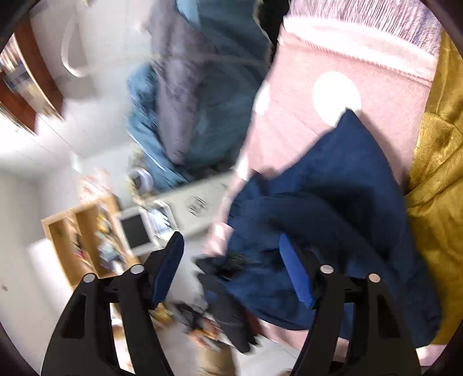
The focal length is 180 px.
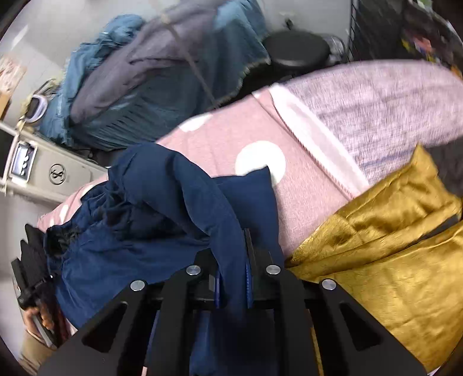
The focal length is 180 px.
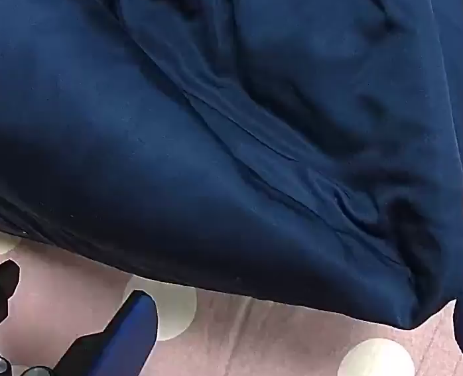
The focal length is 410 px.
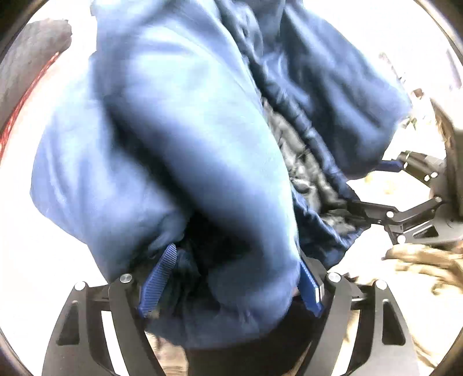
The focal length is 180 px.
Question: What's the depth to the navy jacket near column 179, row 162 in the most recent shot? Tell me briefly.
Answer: Around 6.3 centimeters.

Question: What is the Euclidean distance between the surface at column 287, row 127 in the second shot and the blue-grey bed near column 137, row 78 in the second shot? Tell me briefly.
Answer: I'd say 54.6 centimeters.

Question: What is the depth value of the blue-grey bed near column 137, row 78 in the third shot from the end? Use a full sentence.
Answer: The camera is 47.8 centimeters from the blue-grey bed near column 137, row 78 in the third shot from the end.

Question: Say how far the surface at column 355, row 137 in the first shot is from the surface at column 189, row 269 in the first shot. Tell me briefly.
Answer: Close to 171.4 centimeters.

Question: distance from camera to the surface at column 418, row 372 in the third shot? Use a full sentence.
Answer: The surface at column 418, row 372 in the third shot sits about 26.1 centimeters away.

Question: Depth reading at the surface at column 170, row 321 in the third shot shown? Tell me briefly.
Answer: It's 30.4 centimeters away.

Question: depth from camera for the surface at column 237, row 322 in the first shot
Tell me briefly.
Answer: 61.8 centimeters, roughly.

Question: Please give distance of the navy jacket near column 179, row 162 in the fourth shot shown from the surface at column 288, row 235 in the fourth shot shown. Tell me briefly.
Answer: 5.4 centimeters

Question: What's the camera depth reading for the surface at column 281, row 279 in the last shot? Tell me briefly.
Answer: 7.2 centimeters, roughly.

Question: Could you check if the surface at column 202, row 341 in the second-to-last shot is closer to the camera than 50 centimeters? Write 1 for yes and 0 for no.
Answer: 1

